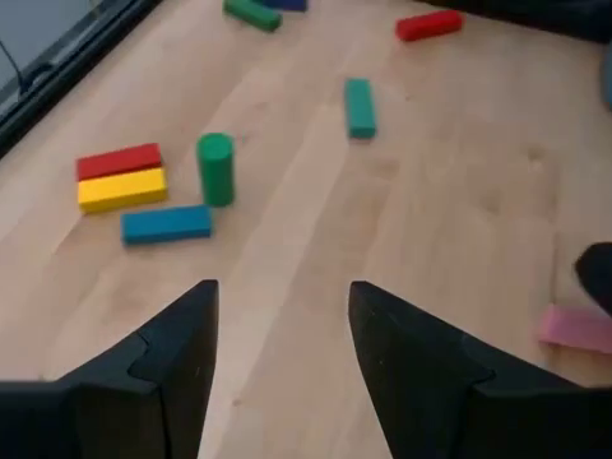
Q1. Is my end effector aligned on the green block at 357,88 inside 50 mm?
A1. no

Q2. Teleop check — nudging the hand 800 mm forward, would it still be short of the green block at 357,88?
A2. no

Q3. What lateral correction lines the TCP up with the red block at 135,158 (millimeters)? Reply in plain English.
A3. Measured sideways from the fingers, the position of the red block at 135,158 is 110 mm to the left.

